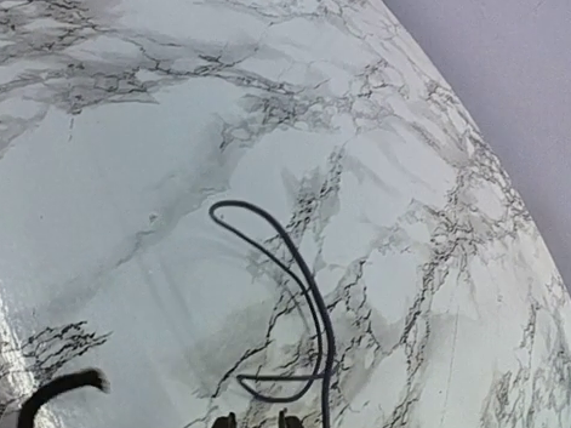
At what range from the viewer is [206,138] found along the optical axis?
0.20 m

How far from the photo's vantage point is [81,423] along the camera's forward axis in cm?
10.9

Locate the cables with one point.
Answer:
[309, 290]

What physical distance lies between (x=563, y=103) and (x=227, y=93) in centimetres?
52.0

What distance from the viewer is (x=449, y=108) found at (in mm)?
488

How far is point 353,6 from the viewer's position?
46.3cm

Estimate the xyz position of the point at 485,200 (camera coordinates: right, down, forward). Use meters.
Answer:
(0.218, -0.015, 0.410)

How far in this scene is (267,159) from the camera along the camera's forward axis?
8.78 inches

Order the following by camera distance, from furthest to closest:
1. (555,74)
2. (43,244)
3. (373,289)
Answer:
(555,74) > (373,289) > (43,244)

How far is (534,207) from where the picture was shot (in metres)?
0.54

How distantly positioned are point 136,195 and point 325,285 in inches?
4.02

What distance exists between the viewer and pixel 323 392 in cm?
17.2

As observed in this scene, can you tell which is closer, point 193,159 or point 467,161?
point 193,159

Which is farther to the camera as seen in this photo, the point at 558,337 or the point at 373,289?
the point at 558,337

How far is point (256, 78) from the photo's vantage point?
0.26 m

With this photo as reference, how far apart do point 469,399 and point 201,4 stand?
331 mm

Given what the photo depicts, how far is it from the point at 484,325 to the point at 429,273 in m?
0.07

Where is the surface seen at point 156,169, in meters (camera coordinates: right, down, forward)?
(-0.057, -0.020, 0.176)
